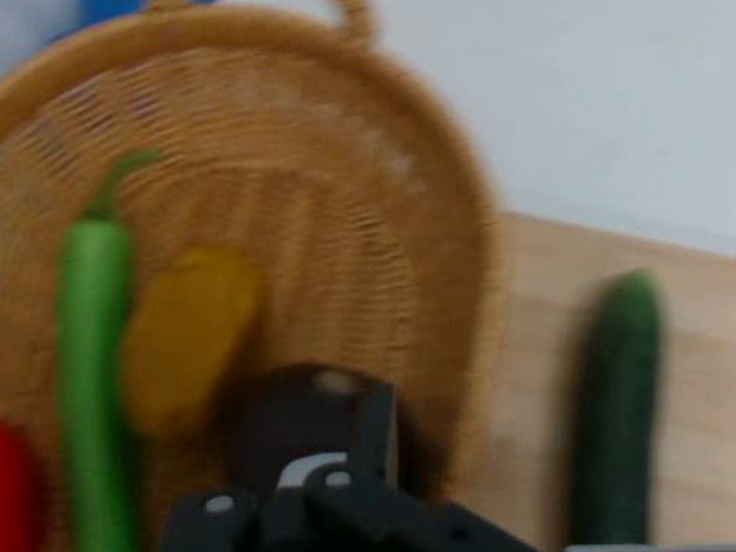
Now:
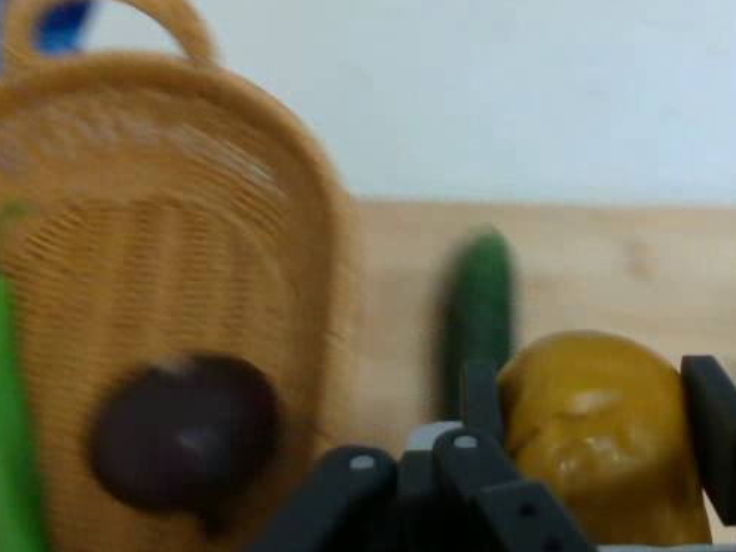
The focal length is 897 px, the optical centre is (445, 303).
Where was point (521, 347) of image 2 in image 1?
[664, 408]
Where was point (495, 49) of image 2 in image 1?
[671, 72]
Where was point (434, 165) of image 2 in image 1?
[587, 187]
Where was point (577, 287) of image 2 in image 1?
[730, 352]
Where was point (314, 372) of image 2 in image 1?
[435, 396]
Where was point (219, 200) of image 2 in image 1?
[359, 188]
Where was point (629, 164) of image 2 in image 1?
out of view
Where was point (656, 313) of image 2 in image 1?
out of view
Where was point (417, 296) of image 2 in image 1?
[550, 329]
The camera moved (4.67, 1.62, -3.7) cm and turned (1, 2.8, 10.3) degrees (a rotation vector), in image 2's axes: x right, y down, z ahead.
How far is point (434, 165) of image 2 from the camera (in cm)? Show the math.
Same point in image 1: (587, 187)
Lens distortion: small
Without the rotation = (587, 187) rotated by (-1, -2.8, -10.3) degrees = (521, 184)
Parallax in x = 521 - 434 = 87 px
Pixels from centre = 521 - 445 = 76 px
Depth = (focal length * move right - pixels from centre * move ahead) / parallax = (897 * 4.67 - 76 * (-3.7)) / 87 = (4188.99 - (-281.2)) / 87 = 4470.19 / 87 = 51.4 cm
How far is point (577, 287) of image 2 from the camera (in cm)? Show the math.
Same point in image 1: (730, 352)
Lens distortion: small
Without the rotation = (730, 352) rotated by (-1, -2.8, -10.3) degrees = (688, 320)
Parallax in x = 688 - 577 = 111 px
Pixels from centre = 688 - 445 = 243 px
Depth = (focal length * move right - pixels from centre * move ahead) / parallax = (897 * 4.67 - 243 * (-3.7)) / 111 = (4188.99 - (-899.1)) / 111 = 5088.09 / 111 = 45.8 cm
